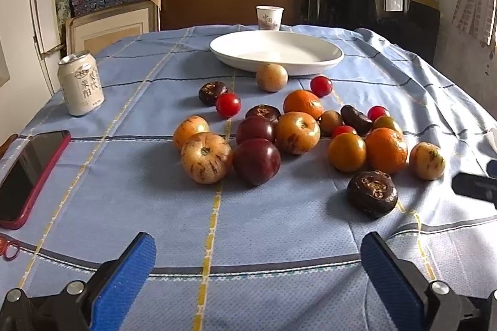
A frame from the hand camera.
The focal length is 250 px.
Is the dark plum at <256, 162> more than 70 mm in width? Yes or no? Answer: no
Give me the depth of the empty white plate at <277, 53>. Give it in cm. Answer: The empty white plate at <277, 53> sits about 50.2 cm away.
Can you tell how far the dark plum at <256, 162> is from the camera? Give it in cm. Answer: Maybe 20.4 cm.
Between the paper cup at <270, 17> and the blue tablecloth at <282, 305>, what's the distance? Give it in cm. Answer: roughly 65.2 cm
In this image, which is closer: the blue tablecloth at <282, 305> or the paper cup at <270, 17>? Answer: Pretty sure it's the blue tablecloth.
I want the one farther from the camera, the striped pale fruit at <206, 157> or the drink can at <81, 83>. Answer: The drink can is further away.
